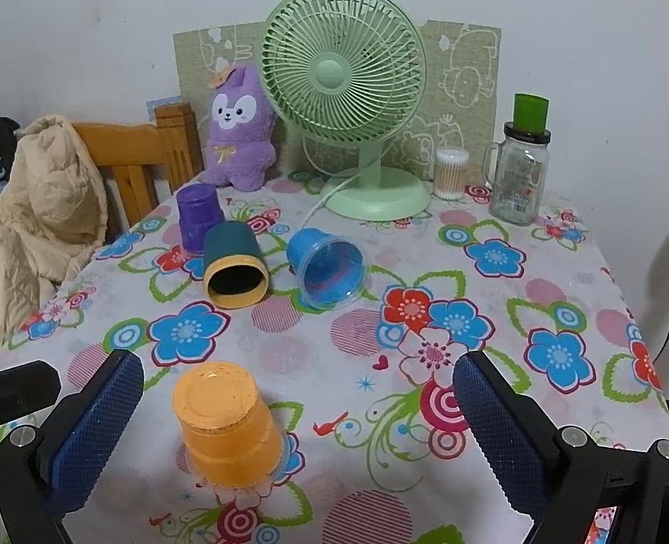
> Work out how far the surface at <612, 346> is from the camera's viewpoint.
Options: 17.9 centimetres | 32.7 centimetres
32.7 centimetres
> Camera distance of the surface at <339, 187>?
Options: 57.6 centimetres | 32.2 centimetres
57.6 centimetres
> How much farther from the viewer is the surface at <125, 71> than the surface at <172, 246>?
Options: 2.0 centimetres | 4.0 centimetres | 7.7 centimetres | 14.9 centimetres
14.9 centimetres
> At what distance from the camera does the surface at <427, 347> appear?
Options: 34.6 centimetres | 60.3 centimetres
34.6 centimetres
